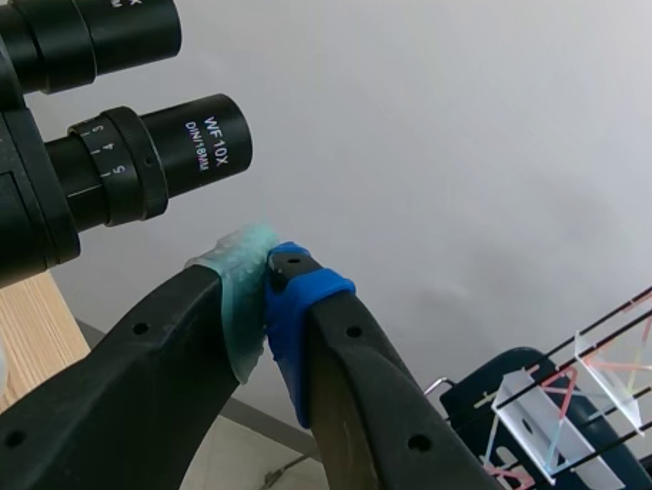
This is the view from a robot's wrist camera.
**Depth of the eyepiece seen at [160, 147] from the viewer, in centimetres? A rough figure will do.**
17 centimetres

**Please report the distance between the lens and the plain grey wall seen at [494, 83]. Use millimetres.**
985 millimetres

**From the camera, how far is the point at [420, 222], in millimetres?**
1161 millimetres

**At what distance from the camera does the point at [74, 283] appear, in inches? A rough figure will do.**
52 inches

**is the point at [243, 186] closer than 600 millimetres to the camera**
no

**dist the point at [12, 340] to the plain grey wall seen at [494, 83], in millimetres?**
846 millimetres

